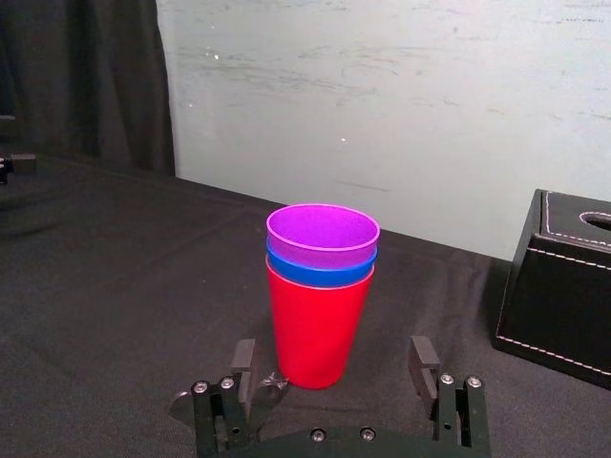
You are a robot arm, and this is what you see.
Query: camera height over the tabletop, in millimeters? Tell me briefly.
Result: The camera is at 188 millimeters.
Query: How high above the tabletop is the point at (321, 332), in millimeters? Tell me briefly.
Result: It's 51 millimeters up.
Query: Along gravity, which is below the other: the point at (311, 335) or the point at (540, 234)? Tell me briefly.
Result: The point at (311, 335) is lower.
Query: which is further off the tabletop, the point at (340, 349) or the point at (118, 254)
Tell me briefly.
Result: It's the point at (340, 349).
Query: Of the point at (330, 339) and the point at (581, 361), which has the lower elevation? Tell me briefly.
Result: The point at (581, 361) is lower.
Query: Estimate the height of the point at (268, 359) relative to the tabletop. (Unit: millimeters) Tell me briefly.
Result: It's 0 millimeters up.
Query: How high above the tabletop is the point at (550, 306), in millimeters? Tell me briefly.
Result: Its height is 50 millimeters.
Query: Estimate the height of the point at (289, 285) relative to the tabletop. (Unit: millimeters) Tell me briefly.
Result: Its height is 80 millimeters.
